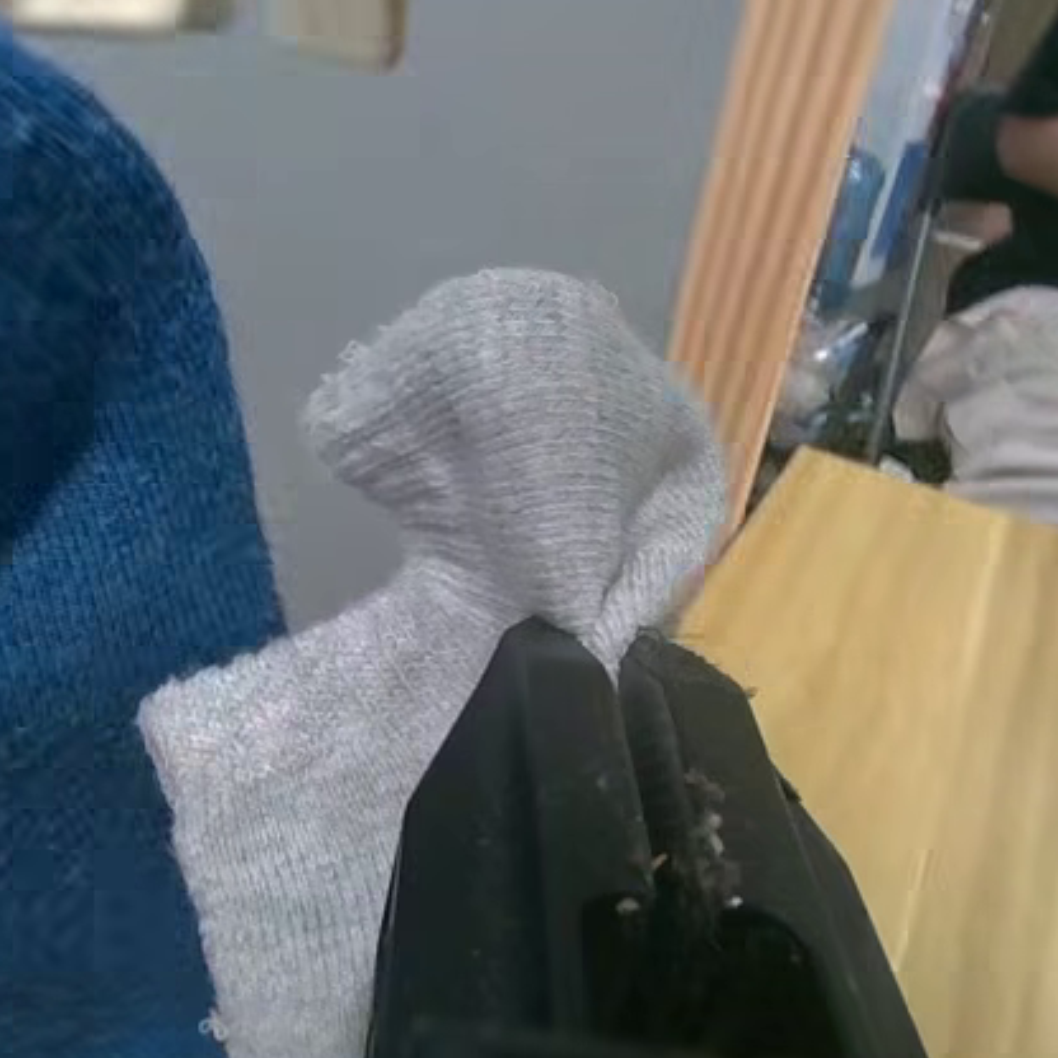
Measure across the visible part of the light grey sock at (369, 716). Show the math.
Real size ~ 7.6 cm
Edges: (217, 980), (611, 300)
Size in pixels = sqrt((611 - 217)**2 + (980 - 300)**2) = 786 px
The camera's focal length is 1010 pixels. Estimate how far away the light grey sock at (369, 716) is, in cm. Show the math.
Depth = focal length * real size / size in pixels = 1010 * 7.6 / 786 = 9.8 cm
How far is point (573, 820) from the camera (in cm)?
6.4
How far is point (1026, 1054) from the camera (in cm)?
23.8
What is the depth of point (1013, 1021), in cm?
24.6
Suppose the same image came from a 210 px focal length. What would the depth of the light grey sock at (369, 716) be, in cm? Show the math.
Depth = focal length * real size / size in pixels = 210 * 7.6 / 786 = 2.0 cm
